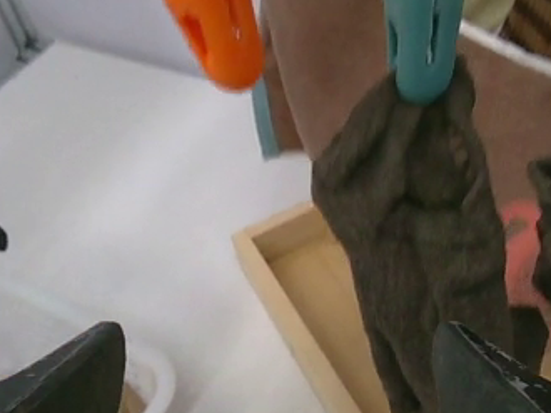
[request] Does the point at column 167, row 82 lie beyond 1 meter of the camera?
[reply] nope
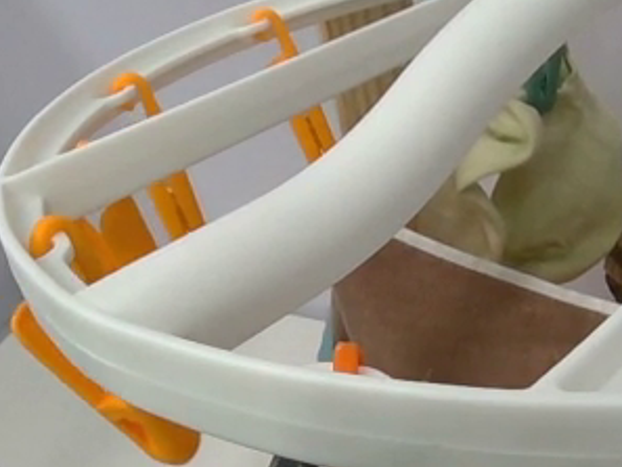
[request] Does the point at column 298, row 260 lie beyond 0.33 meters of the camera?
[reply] nope
